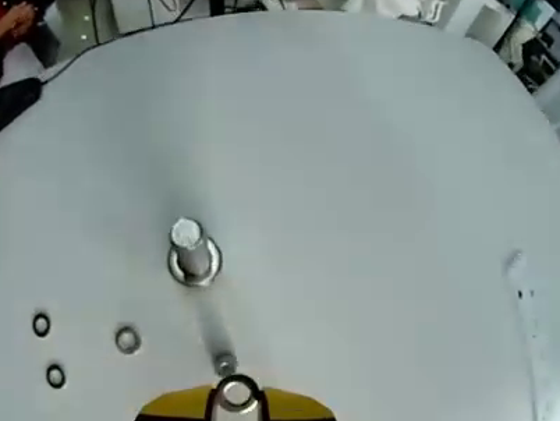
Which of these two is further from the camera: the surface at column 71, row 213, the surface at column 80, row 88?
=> The surface at column 80, row 88 is further.
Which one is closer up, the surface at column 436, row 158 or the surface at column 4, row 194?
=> The surface at column 4, row 194 is closer to the camera.
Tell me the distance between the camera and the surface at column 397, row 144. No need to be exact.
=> Around 29 centimeters.
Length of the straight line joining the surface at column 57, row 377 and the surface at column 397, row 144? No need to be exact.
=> Close to 36 centimeters.
